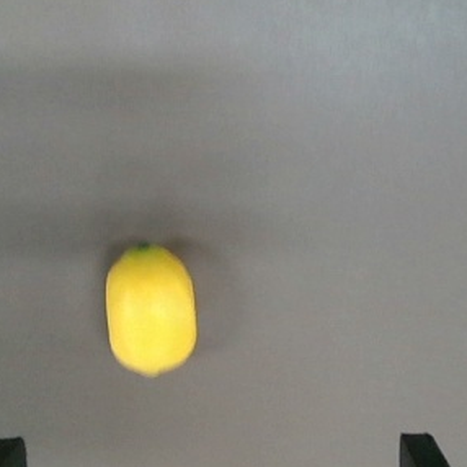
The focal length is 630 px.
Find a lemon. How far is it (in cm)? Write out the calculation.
Location: (151, 312)
Endpoints: (146, 243), (155, 374)
Size in pixels = sqrt((155 - 146)**2 + (374 - 243)**2) = 131 px
Actual size ~ 8.9 cm
Distance from the camera = focal length * actual size / size in pixels = 630 * 8.9 / 131 = 42.8 cm
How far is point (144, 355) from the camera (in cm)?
41.9
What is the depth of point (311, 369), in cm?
48.2
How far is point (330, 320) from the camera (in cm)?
47.2
